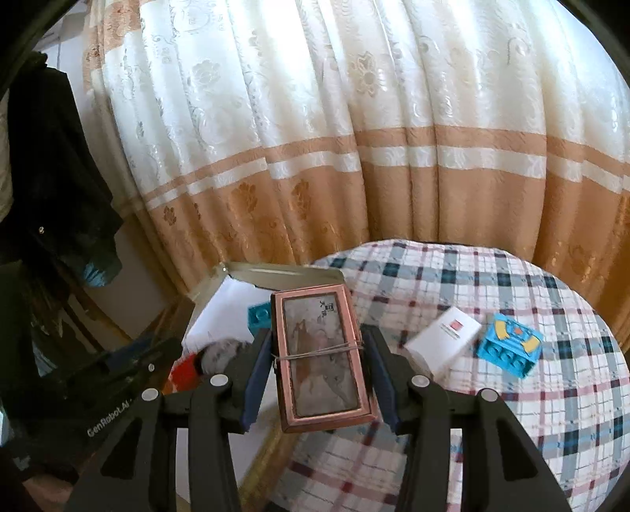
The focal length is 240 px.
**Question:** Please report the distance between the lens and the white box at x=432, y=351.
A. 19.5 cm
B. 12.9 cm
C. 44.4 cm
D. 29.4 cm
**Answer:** A.

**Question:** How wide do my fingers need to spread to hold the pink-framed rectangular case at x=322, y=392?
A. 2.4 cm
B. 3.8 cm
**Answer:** B.

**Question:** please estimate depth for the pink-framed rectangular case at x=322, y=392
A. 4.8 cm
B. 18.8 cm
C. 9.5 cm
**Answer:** C.

